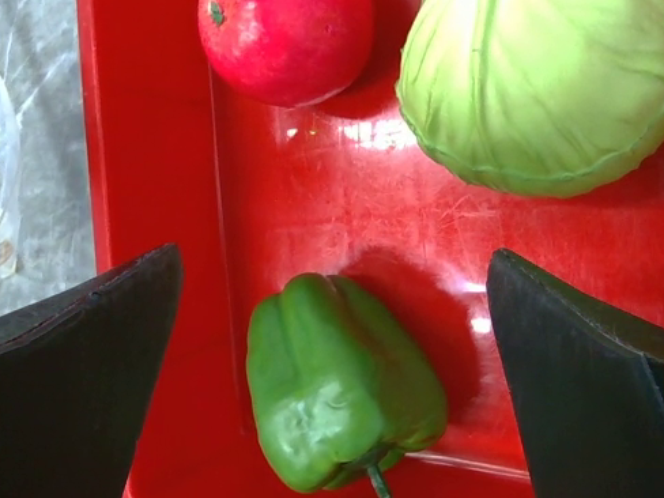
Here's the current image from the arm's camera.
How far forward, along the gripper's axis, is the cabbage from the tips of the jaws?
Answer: roughly 0.047 meters
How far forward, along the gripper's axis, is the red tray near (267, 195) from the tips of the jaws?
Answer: roughly 0.111 meters
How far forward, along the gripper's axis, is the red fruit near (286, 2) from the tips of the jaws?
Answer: roughly 0.114 meters
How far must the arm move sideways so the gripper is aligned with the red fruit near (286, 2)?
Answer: left: 0.021 meters
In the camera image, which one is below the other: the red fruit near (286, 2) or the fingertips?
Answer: the fingertips
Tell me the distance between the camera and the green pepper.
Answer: roughly 0.204 meters
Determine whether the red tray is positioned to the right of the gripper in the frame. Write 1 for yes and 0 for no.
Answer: 0
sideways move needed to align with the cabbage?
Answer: right: 0.063 meters
